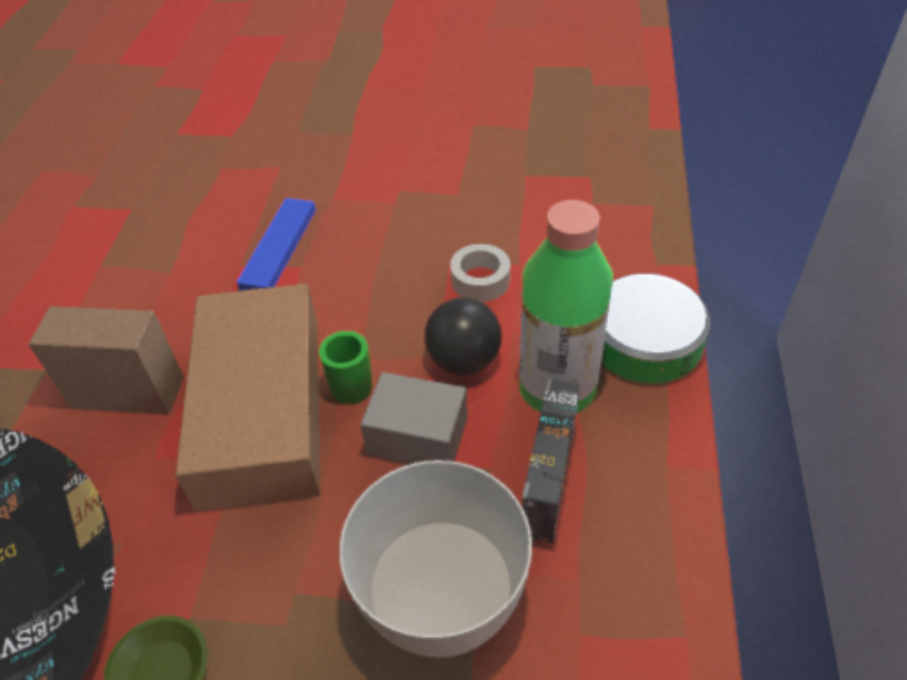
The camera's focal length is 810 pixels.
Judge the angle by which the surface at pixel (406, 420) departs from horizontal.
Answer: 0°
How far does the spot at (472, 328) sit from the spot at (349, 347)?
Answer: 0.091 m
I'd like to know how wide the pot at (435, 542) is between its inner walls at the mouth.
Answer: 0.104 m
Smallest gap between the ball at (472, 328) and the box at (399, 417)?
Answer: 0.023 m
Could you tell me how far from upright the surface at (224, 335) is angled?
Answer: 90°
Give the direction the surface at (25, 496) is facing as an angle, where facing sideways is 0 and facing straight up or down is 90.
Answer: 64°
